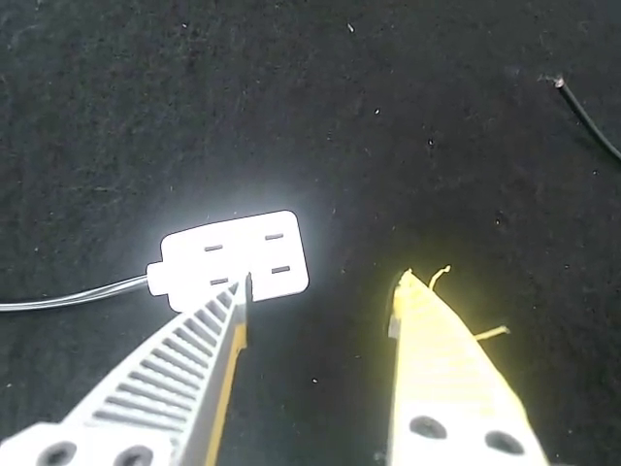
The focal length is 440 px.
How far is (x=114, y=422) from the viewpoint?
2.87 inches

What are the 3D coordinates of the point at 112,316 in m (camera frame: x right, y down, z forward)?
(-0.071, 0.035, 0.169)

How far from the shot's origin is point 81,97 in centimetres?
18.7

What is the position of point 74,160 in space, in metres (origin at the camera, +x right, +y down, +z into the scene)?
(-0.092, -0.027, 0.181)

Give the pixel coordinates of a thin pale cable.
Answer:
(69, 299)

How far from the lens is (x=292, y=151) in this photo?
0.192 meters

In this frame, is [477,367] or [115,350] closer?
[477,367]

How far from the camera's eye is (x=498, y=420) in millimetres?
76

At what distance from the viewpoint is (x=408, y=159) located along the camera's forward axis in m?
0.197

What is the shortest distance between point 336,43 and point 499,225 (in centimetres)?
11.1

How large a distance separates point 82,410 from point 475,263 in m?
0.162

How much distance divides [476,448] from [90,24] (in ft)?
0.698

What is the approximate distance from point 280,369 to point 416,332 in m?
0.083

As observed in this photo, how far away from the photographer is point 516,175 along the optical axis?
20.2 centimetres

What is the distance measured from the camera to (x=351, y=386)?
0.569ft

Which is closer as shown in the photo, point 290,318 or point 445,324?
point 445,324

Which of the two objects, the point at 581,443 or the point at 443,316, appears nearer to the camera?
the point at 443,316

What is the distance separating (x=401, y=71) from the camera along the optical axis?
207 millimetres
